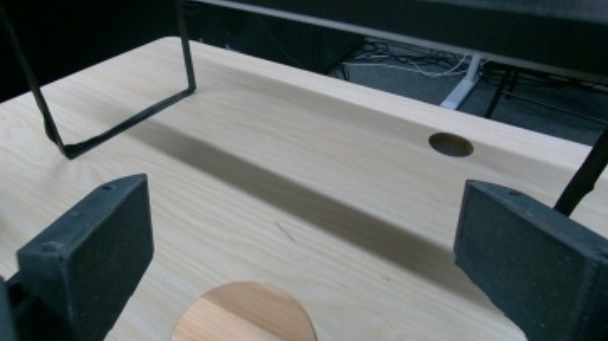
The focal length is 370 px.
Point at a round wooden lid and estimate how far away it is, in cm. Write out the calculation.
Position in the image: (244, 330)
Edge pixels: (177, 326), (311, 326)
Size in the image = 311 − 177 = 134 px
Real size ≈ 6.2 cm
Depth = focal length × real size / size in the image = 370 × 6.2 / 134 = 17.1 cm
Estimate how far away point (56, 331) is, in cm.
6.3
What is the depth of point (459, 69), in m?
2.01
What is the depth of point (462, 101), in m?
1.74
